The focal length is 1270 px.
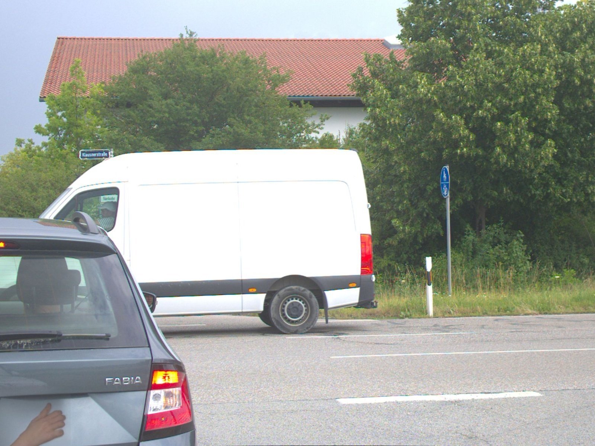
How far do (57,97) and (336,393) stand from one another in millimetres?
35302

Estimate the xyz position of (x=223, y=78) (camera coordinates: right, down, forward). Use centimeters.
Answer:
(-208, -404, 3596)

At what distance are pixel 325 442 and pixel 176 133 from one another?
29131 millimetres

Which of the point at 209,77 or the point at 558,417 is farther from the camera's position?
the point at 209,77

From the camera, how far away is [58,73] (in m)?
48.9

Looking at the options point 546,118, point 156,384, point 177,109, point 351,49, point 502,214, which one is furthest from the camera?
point 351,49

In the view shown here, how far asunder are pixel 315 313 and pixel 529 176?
44.1ft

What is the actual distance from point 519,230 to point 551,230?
5.94 ft

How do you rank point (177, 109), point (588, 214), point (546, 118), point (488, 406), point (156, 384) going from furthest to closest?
point (177, 109) → point (588, 214) → point (546, 118) → point (488, 406) → point (156, 384)

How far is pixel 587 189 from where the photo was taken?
3044cm

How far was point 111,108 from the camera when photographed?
3688cm

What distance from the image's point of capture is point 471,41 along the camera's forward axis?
1206 inches

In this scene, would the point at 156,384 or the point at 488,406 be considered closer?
the point at 156,384

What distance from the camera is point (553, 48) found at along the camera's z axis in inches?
1149

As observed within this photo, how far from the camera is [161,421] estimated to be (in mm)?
4255

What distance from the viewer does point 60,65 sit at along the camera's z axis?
166ft

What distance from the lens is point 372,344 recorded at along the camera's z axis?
16.2 metres

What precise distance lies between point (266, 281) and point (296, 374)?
17.2ft

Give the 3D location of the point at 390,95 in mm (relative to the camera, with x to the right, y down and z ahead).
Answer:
(2138, -2905, 29240)

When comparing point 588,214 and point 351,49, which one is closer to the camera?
point 588,214

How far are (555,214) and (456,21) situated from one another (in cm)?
554

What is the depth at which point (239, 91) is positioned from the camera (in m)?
36.3

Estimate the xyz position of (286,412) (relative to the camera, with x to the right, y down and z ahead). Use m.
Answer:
(-0.08, 1.43, 9.70)
